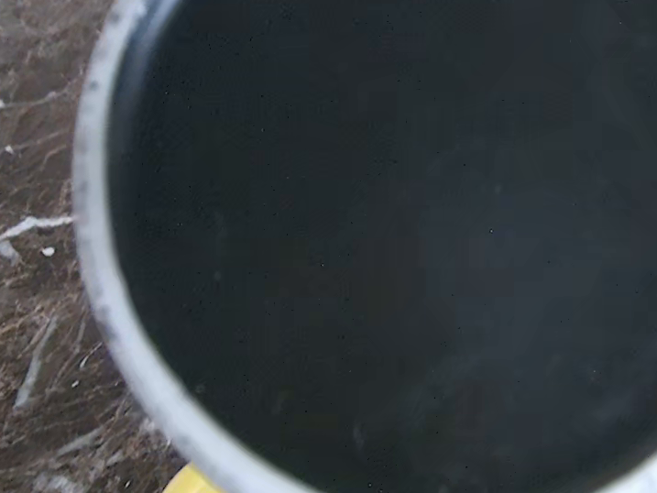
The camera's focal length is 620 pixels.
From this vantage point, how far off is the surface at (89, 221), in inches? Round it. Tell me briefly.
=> The surface at (89, 221) sits 3 inches from the camera.
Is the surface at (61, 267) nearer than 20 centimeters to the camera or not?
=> no
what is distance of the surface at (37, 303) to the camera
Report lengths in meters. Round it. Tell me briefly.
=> The surface at (37, 303) lies at roughly 0.37 meters from the camera.
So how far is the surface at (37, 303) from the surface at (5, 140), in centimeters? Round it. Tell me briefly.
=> Measured point to point, the surface at (37, 303) and the surface at (5, 140) are 10 centimeters apart.
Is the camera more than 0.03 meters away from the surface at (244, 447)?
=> yes
